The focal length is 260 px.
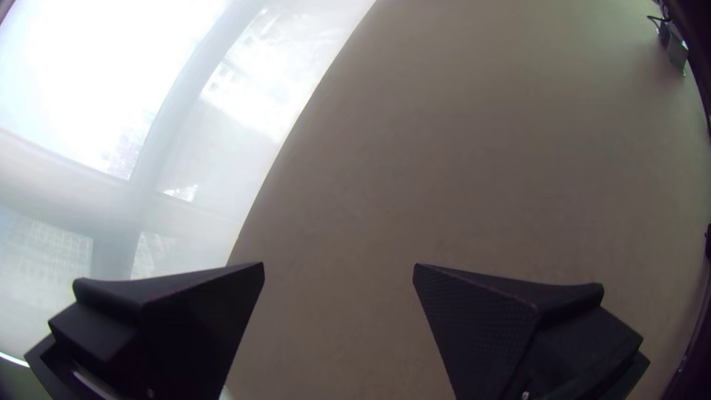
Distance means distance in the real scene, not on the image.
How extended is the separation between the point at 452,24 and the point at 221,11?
0.43 metres

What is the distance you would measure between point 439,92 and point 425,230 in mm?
187

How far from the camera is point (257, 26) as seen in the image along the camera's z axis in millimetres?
432

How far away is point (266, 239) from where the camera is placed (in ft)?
1.32

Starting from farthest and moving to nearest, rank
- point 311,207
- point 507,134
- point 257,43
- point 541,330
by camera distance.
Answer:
point 257,43 > point 311,207 > point 507,134 > point 541,330

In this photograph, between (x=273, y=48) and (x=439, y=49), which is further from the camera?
(x=273, y=48)

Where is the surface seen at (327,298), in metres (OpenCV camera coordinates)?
(-0.012, 0.120, 0.312)

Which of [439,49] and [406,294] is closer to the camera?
[406,294]

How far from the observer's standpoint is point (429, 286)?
9.2 cm

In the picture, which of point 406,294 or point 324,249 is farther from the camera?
point 324,249

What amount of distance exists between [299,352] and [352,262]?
151 millimetres

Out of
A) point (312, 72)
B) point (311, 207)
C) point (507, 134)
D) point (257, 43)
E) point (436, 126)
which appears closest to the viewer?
point (507, 134)

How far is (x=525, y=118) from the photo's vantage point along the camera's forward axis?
22.9 centimetres

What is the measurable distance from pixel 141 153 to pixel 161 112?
87 mm

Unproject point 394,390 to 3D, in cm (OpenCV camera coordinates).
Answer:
(6.5, 21.1, 23.0)

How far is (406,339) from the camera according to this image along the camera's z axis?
24.5 cm

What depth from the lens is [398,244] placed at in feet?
0.93

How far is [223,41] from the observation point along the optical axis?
1.315ft

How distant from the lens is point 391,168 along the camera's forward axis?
1.030 feet

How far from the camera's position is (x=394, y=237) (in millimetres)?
288

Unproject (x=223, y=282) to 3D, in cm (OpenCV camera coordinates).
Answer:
(-3.7, 2.5, 7.5)

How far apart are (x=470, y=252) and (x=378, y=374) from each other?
0.566 ft

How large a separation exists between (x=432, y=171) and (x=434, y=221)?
0.197ft
